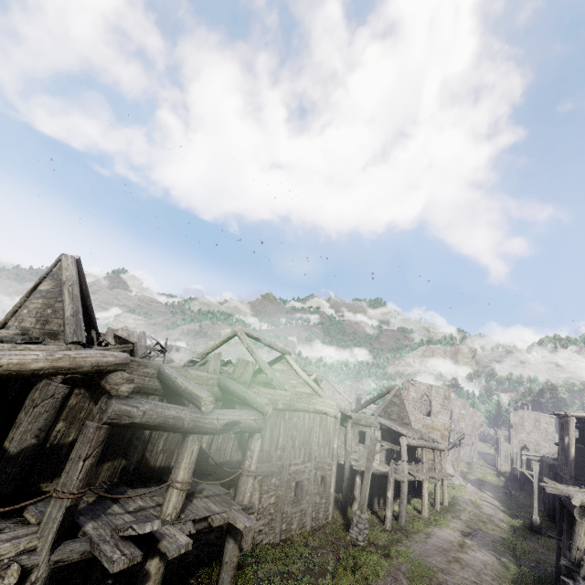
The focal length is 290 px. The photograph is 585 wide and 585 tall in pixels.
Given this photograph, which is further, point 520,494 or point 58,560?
point 520,494

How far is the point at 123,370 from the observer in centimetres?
598

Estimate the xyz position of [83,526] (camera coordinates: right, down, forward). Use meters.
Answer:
(-3.83, 4.28, 5.36)

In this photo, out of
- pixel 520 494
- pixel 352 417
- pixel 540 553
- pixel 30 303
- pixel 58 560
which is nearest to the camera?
pixel 58 560

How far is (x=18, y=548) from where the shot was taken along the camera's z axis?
434 cm

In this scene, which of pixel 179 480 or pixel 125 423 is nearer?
pixel 125 423

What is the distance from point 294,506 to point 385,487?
1234 centimetres

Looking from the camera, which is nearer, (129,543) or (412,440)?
(129,543)

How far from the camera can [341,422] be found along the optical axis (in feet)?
61.6

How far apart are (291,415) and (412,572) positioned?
314 inches

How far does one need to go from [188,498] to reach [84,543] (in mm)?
2827

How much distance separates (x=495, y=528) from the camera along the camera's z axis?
23.2 m

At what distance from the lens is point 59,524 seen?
4703 mm

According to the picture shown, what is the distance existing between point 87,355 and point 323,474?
1403cm

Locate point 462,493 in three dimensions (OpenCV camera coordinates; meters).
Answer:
(18.86, 22.31, 32.53)

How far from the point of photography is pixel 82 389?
23.2 ft

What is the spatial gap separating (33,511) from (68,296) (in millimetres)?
5545

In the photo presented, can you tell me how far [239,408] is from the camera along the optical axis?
36.4 ft

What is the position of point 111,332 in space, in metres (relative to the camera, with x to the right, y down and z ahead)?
(-7.26, 1.59, 11.71)

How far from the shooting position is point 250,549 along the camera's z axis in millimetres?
10891

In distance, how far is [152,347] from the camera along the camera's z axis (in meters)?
10.6

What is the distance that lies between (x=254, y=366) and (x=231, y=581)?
20.2 feet

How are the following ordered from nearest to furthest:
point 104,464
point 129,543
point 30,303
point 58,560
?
point 58,560, point 129,543, point 104,464, point 30,303
